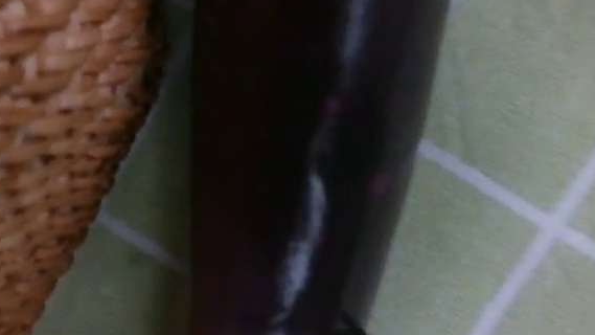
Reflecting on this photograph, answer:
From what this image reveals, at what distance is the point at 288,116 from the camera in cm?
14.6

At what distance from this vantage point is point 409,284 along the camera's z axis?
0.609 ft

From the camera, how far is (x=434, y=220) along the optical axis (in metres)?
0.184

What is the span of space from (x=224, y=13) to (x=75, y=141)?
3.3 centimetres

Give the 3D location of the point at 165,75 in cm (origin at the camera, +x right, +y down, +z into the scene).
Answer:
(-2.5, -1.8, 18.0)

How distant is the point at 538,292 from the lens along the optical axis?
0.602 feet

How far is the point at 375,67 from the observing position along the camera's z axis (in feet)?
0.480

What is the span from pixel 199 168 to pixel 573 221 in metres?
0.073

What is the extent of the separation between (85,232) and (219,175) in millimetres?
37

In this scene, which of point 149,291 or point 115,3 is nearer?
point 115,3

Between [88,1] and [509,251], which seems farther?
[509,251]

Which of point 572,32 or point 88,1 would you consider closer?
point 88,1

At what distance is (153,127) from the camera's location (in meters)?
0.186

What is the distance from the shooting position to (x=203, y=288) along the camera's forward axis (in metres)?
0.159

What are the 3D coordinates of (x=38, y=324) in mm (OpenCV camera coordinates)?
(-54, 32, 193)

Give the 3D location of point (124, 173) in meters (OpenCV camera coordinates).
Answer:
(-0.035, 0.001, 0.188)

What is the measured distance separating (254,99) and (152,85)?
0.100 ft

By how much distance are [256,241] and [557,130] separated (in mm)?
66

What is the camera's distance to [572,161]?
0.593 ft

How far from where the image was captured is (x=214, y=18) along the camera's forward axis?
14.8 cm

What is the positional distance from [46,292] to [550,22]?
106 mm
